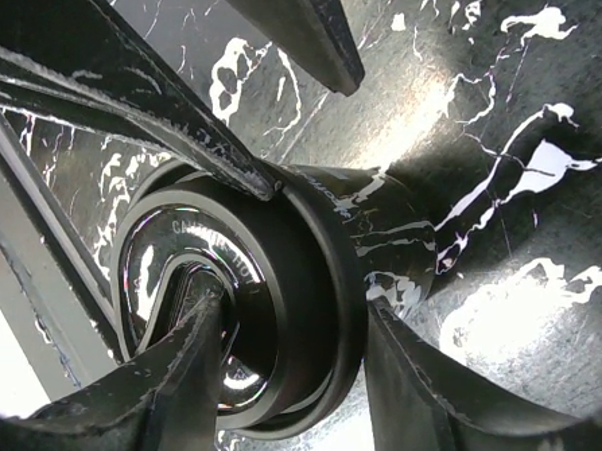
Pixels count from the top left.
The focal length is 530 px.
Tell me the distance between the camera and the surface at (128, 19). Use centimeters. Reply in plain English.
31 cm.
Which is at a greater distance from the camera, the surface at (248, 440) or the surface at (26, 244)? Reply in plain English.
That would be the surface at (26, 244).
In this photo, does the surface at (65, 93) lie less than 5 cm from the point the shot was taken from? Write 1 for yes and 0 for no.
0
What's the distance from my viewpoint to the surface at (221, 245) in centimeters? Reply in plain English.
Roughly 14 cm from the viewpoint.
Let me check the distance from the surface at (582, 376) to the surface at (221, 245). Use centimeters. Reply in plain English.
That's roughly 14 cm.
